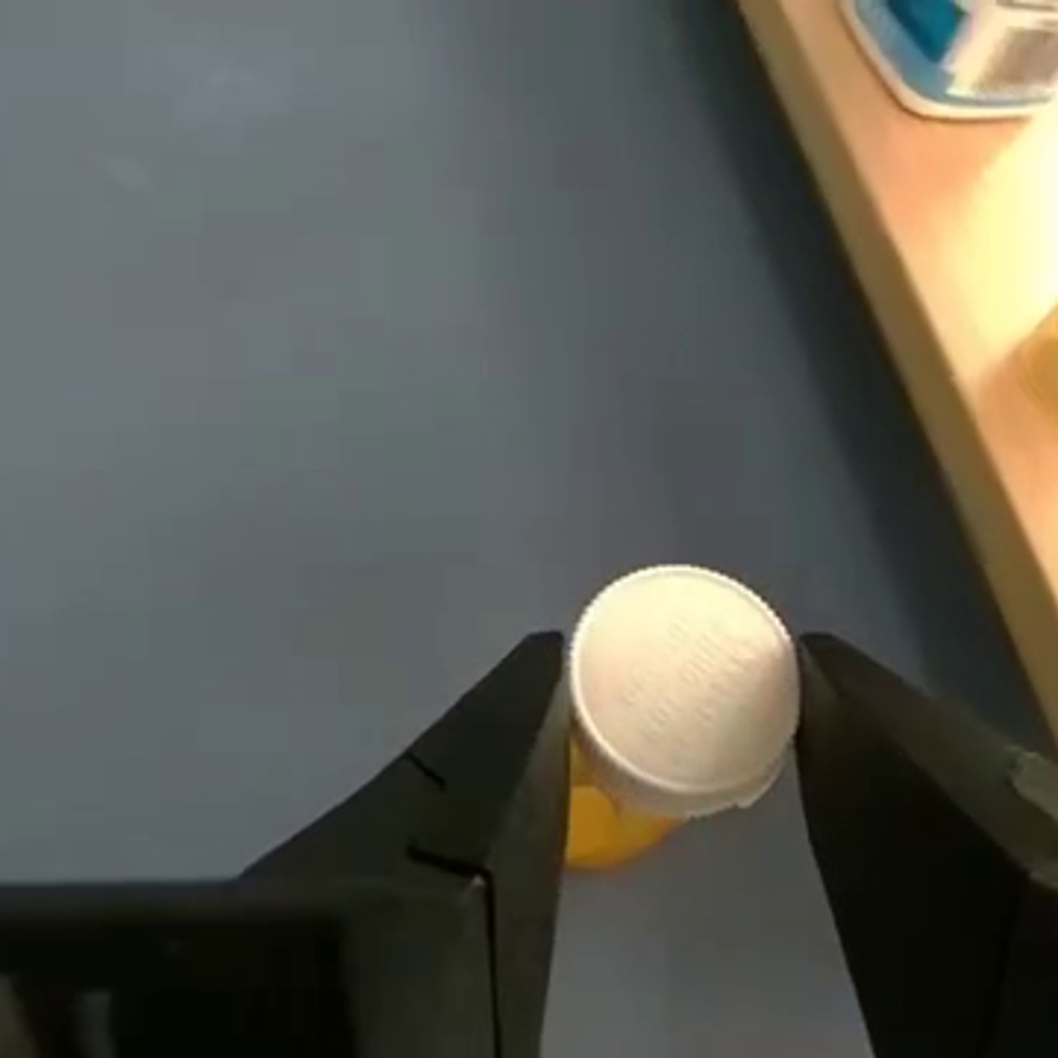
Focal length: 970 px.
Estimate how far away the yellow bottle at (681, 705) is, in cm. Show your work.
Physical size ≈ 2.9 cm
Opposite edges: (681, 565), (681, 824)
Size in the image = 824 - 565 = 259 px
Distance from the camera = focal length * physical size / size in the image = 970 * 2.9 / 259 = 10.9 cm
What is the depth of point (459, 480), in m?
0.18
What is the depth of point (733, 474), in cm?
19.8
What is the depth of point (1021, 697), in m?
0.19
